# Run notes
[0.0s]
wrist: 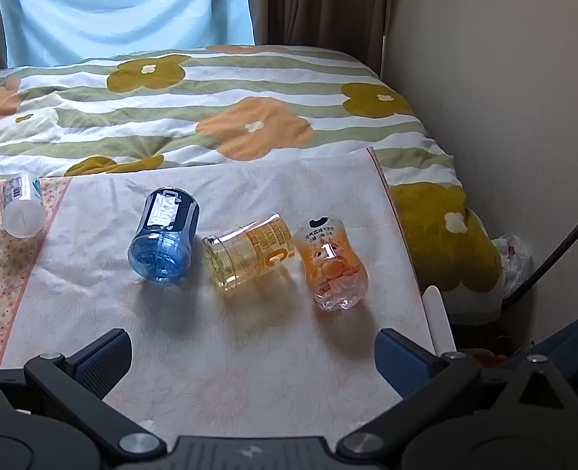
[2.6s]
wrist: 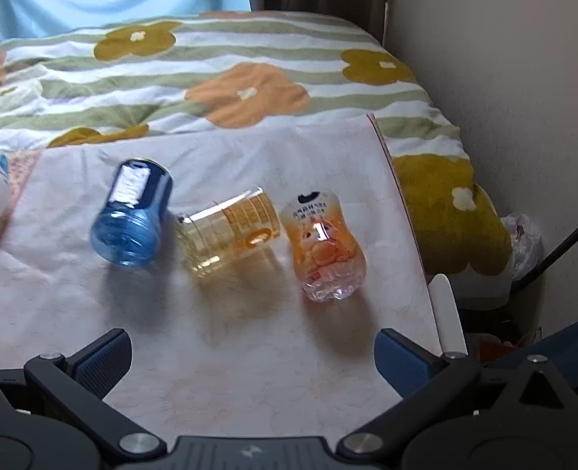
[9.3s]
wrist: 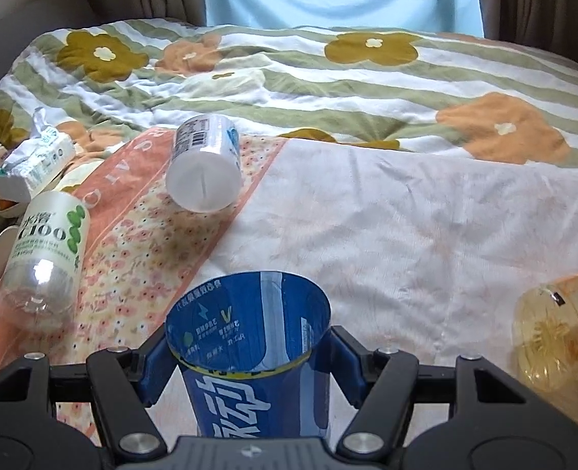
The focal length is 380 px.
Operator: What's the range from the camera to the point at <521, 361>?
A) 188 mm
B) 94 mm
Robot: A
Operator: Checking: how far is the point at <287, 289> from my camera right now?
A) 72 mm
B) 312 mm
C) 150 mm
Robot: C
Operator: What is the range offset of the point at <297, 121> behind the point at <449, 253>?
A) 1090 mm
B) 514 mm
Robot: B
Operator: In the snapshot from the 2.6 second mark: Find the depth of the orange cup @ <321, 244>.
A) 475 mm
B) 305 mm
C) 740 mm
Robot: B
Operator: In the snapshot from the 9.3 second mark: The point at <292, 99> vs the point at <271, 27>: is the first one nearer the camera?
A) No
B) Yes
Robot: B
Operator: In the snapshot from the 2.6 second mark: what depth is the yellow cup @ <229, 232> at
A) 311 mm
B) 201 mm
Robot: A
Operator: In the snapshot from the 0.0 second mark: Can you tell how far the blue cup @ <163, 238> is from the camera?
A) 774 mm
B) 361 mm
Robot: B
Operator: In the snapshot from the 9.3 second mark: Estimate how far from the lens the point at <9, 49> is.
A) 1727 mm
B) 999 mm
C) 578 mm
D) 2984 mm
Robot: B
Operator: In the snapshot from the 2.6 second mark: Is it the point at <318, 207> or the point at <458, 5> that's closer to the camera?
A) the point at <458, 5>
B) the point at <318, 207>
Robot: B
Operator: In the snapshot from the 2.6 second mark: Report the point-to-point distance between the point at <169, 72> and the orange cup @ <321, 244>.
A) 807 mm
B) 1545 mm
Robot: A
